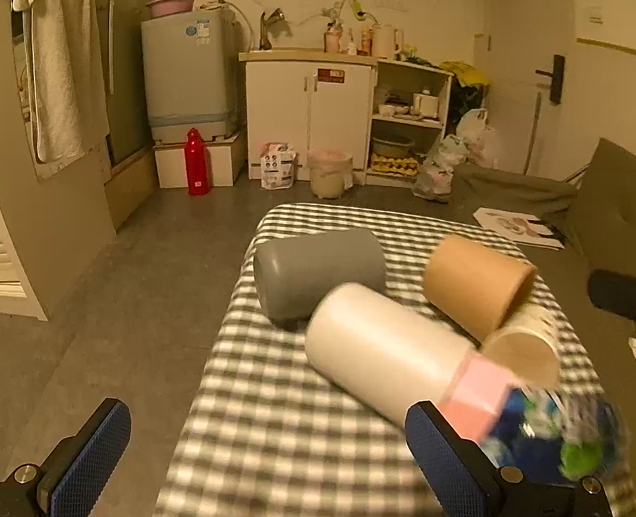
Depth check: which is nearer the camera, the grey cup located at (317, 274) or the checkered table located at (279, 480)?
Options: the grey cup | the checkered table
the checkered table
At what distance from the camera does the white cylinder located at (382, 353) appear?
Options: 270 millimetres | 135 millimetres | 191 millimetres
191 millimetres
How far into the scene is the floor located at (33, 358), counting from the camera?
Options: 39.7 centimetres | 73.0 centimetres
73.0 centimetres
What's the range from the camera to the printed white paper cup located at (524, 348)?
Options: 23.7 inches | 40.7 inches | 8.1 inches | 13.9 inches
8.1 inches
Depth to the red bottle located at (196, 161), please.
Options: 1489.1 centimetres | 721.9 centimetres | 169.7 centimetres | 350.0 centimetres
169.7 centimetres
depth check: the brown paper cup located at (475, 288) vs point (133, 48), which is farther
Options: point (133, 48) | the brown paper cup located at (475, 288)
point (133, 48)
